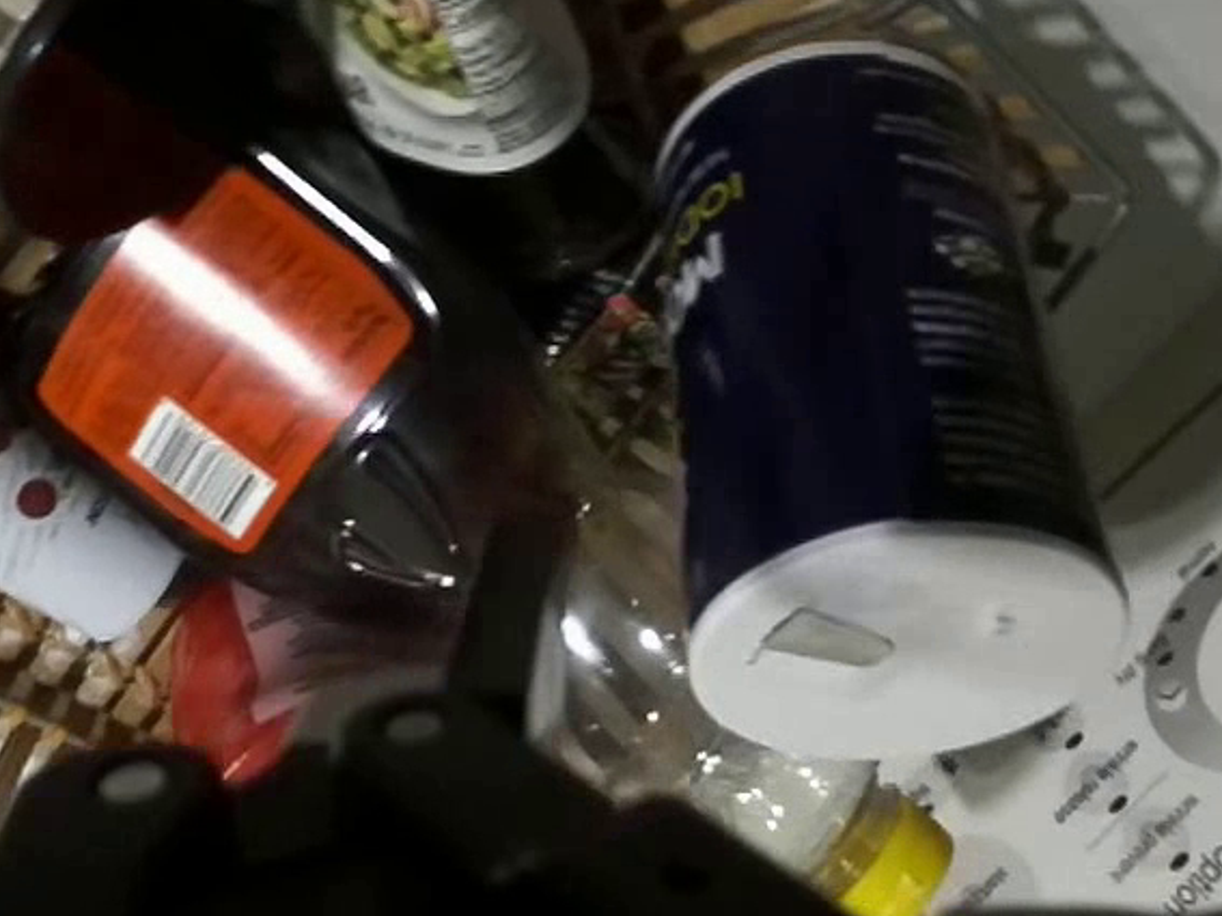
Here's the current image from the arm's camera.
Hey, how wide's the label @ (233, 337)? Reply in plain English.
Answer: Best guess: 0.060 m.
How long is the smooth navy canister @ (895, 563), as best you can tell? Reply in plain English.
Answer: I'd guess 0.154 m.
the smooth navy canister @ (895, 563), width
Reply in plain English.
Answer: I'd put it at 0.074 m.
